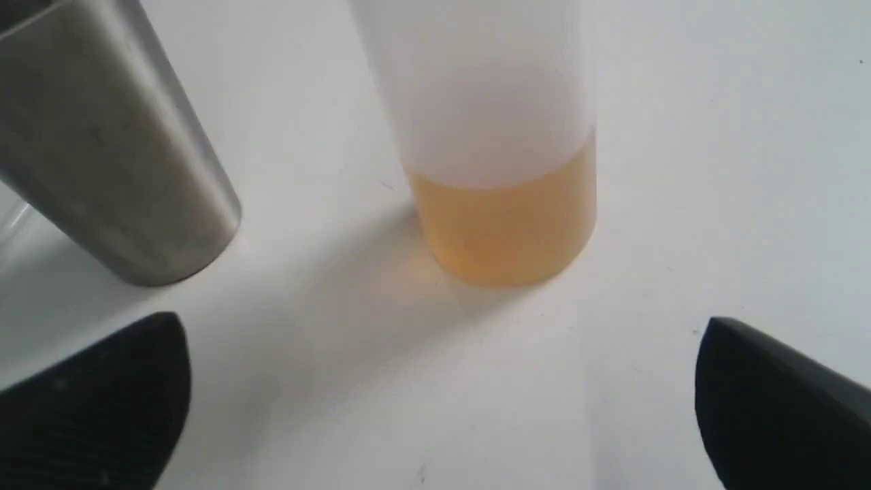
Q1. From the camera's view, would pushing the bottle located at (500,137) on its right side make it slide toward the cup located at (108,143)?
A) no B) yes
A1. B

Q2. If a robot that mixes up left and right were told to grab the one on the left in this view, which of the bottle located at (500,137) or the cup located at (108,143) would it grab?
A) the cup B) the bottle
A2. B

